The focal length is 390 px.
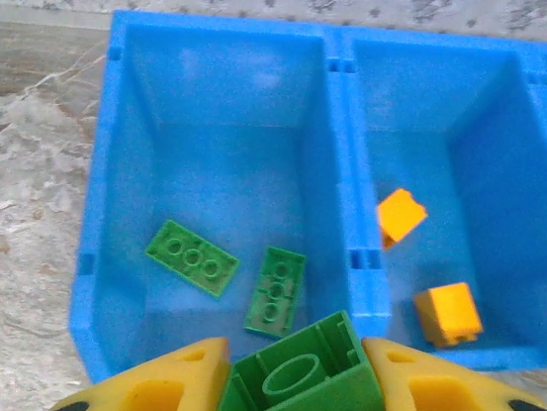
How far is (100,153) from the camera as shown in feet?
0.733

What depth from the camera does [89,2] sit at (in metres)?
0.409

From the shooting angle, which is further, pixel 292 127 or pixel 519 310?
pixel 292 127

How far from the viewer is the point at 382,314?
0.667 ft

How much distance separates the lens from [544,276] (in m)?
0.263

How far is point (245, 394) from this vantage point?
85mm

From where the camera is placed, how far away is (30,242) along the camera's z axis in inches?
12.22

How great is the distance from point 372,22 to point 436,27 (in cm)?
7.7

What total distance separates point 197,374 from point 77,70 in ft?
1.253

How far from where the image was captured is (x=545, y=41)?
46.3 cm

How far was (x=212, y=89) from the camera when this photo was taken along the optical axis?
1.038 ft

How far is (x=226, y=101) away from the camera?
0.330 meters

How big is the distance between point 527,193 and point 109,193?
11.28 inches

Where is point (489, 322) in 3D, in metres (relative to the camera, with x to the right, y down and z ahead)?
(0.181, 0.098, 0.313)

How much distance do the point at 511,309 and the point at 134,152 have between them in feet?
1.010

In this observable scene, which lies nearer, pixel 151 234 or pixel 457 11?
pixel 151 234

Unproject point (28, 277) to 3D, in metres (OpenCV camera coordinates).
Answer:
(-0.187, 0.055, 0.300)

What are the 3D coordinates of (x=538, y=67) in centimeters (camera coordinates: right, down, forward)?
(20.0, -10.4, 28.5)

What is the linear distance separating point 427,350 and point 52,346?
0.935ft

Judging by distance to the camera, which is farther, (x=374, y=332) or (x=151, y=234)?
(x=151, y=234)

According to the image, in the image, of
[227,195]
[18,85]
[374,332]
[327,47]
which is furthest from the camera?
[18,85]

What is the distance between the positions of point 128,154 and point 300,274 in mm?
149

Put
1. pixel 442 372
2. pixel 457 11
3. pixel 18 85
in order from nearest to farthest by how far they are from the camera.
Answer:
pixel 442 372
pixel 18 85
pixel 457 11
